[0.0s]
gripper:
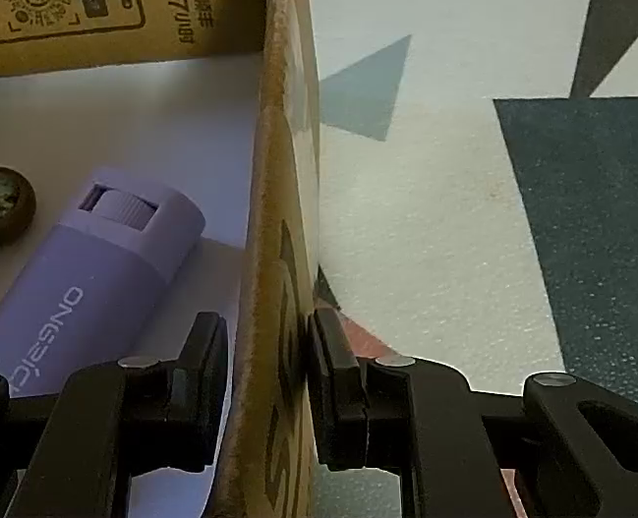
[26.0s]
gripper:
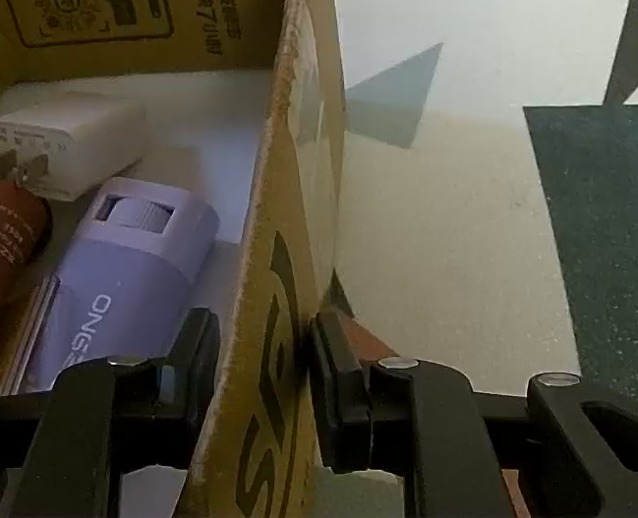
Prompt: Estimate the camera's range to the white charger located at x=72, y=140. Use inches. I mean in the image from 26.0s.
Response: ~9.7 in

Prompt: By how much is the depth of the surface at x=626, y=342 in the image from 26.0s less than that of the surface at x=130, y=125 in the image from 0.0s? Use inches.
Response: 2.0 in

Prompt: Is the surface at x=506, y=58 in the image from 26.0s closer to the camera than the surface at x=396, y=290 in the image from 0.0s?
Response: no

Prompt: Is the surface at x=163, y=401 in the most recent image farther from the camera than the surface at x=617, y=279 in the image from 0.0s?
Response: no

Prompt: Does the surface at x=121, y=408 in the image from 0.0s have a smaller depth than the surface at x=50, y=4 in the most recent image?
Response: yes

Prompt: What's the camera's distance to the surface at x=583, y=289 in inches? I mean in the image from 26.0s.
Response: ~9.3 in

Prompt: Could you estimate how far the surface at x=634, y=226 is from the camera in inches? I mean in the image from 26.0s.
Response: ~9.8 in

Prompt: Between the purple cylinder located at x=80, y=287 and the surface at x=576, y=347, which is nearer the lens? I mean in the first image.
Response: the purple cylinder located at x=80, y=287

